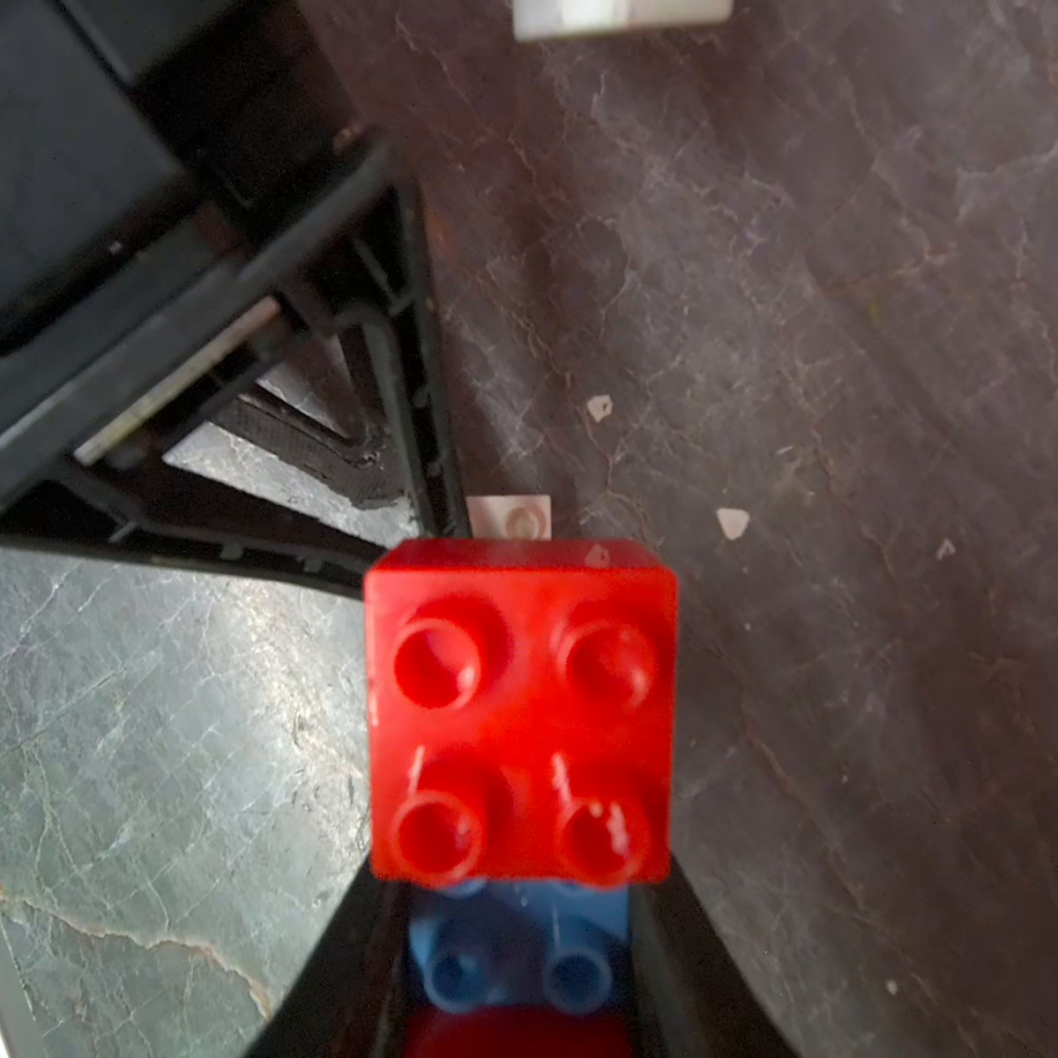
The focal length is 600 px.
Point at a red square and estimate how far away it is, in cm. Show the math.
Position in the image: (523, 637)
Endpoints: (368, 713), (673, 713)
Apparent span = 673 - 368 = 305 px
Real span ≈ 3.1 cm
Distance = focal length * real span / apparent span = 600 * 3.1 / 305 = 6.1 cm
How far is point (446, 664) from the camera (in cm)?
6.1
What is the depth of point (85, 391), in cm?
6.6
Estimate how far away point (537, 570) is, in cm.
6.0
